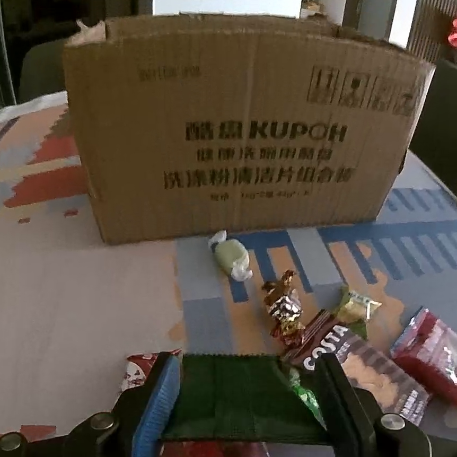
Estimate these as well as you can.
<question>Using screen coordinates where y increases downward, is the dy needed to move a cursor from the gold-brown sweet at x=285, y=312 to the dark green packet at x=240, y=394 negative or positive?</question>
<answer>positive</answer>
<question>Assuming they are the same real size, which would fill less of this camera's frame, the pale green sweet at x=232, y=256 or the dark green packet at x=240, y=394?</question>
<answer>the pale green sweet</answer>
<question>If the goal is to get the red bag at x=444, y=368 farther from the photo's vertical midline, should I tap its left or right side?</question>
<answer>left</answer>
<question>If we keep only the pixel columns to the left of the pale green sweet at x=232, y=256's center, is the Costa packet at x=362, y=370's center kept?</question>
<answer>no</answer>
<question>If every pixel's x is replaced by the image width minus x, which side of the dark green packet at x=240, y=394 does the Costa packet at x=362, y=370 land on, left or right?</question>
<answer>left</answer>
<question>If a gradient fades the image to black at its bottom edge, which of the pale green sweet at x=232, y=256 or the dark green packet at x=240, y=394 would be dimmed more?</question>
<answer>the dark green packet</answer>
